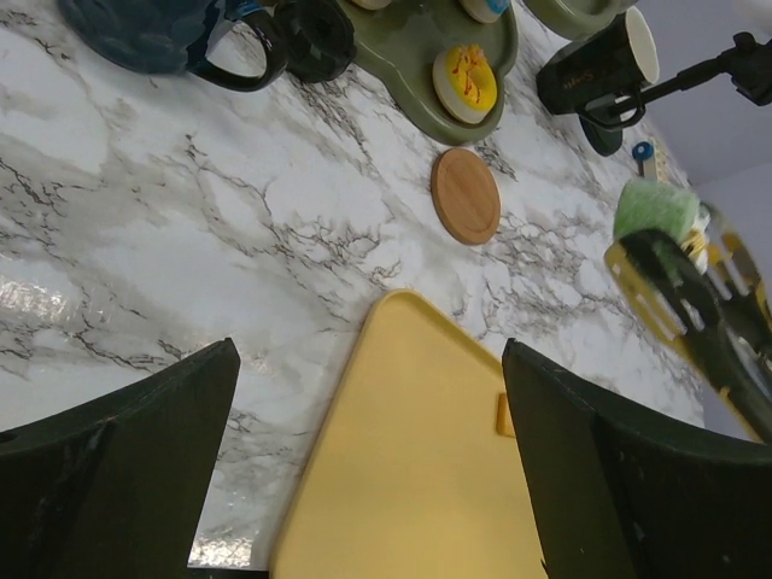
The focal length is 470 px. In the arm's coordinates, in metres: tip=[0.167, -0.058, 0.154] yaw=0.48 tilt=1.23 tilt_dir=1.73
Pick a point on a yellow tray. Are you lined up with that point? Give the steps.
Yellow tray: at (414, 491)
Spot straight below the gripper: (202, 376)
Error right in the picture: about 0.157 m
Error up in the picture: about -0.075 m
Picture right, in the arm's axes = (cos(yaw), sin(yaw)) = (cos(0.48), sin(0.48)) = (0.887, 0.462)
Picture up, in the arm's axes = (-sin(yaw), cos(yaw)) = (-0.462, 0.887)
Move = error right * picture right + error up * picture up = 0.157 * (0.887, 0.462) + (-0.075) * (-0.462, 0.887) = (0.174, 0.006) m
Target = tip + move = (0.167, -0.058) + (0.174, 0.006) = (0.341, -0.052) m
Distance to move = sqrt(0.174^2 + 0.006^2) = 0.174 m
Lined up (within 0.02 m)? 0.174 >= 0.02, so no
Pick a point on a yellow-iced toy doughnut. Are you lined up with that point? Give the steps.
Yellow-iced toy doughnut: at (462, 75)
Spot straight below the gripper: (202, 376)
Error right in the picture: about 0.186 m
Error up in the picture: about 0.262 m
Picture right, in the arm's axes = (cos(yaw), sin(yaw)) = (cos(0.48), sin(0.48)) = (0.887, 0.462)
Picture up, in the arm's axes = (-sin(yaw), cos(yaw)) = (-0.462, 0.887)
Move = error right * picture right + error up * picture up = 0.186 * (0.887, 0.462) + 0.262 * (-0.462, 0.887) = (0.044, 0.318) m
Target = tip + move = (0.167, -0.058) + (0.044, 0.318) = (0.211, 0.260) m
Distance to move = sqrt(0.044^2 + 0.318^2) = 0.321 m
Lined up (within 0.02 m)? 0.321 >= 0.02, so no
